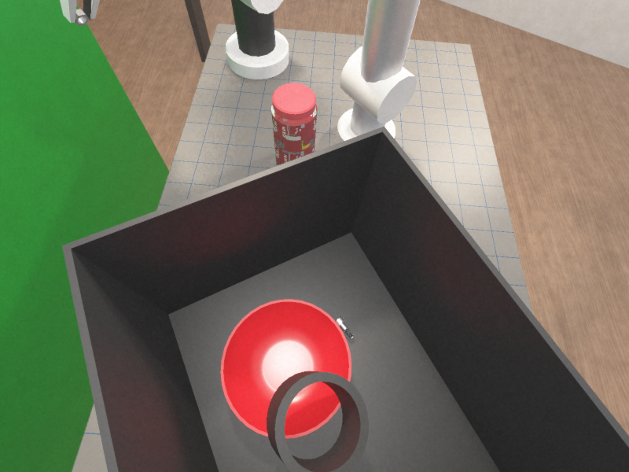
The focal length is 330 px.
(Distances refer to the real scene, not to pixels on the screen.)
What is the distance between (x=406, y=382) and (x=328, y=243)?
0.22m

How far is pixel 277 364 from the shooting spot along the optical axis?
0.42 m

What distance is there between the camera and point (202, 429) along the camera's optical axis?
0.38 meters

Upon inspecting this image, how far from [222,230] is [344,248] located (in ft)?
0.72

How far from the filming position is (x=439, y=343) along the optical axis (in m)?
0.40

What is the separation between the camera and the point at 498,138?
173.2 cm

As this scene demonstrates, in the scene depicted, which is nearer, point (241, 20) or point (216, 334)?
point (216, 334)

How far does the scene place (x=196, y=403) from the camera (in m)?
0.40

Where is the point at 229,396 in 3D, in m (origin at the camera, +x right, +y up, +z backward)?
(-0.096, -0.180, -0.373)

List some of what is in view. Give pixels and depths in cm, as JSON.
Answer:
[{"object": "jar", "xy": [293, 122], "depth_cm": 46.1}, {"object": "bowl", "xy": [279, 355], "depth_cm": 43.0}]

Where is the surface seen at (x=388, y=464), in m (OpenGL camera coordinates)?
(0.087, -0.266, -0.386)

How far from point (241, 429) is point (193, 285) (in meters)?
0.18

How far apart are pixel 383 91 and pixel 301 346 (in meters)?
0.36

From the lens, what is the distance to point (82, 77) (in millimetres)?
778

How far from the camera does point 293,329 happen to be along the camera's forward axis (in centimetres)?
44.2

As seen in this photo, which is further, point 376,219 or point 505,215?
point 505,215

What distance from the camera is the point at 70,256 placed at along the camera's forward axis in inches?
10.03
